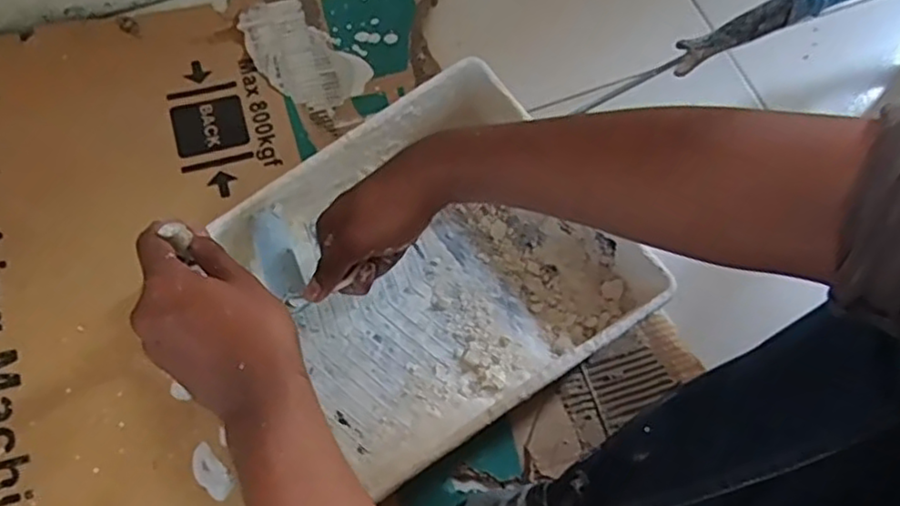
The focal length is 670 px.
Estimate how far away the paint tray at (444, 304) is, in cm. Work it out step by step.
Opposite edges: (345, 456), (653, 252)
Real size ≈ 32.2 cm
Size in the image = √((653 − 345)² + (456 − 252)²) = 369 px
Depth = focal length × real size ÷ size in the image = 670 × 32.2 ÷ 369 = 58.5 cm
